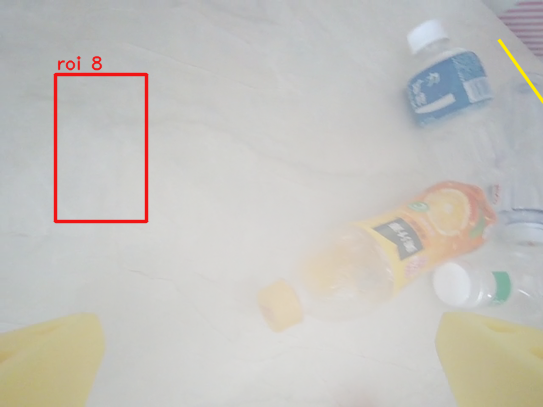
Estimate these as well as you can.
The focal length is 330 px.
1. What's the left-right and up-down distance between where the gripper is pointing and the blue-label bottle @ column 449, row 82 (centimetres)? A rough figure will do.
Needs 16 centimetres right and 4 centimetres up to point at the blue-label bottle @ column 449, row 82.
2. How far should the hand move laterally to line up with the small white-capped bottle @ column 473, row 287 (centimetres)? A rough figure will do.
It comes to 17 centimetres right.
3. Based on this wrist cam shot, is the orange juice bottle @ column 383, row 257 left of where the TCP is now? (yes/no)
no
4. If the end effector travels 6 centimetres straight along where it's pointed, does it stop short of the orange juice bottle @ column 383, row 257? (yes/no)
yes
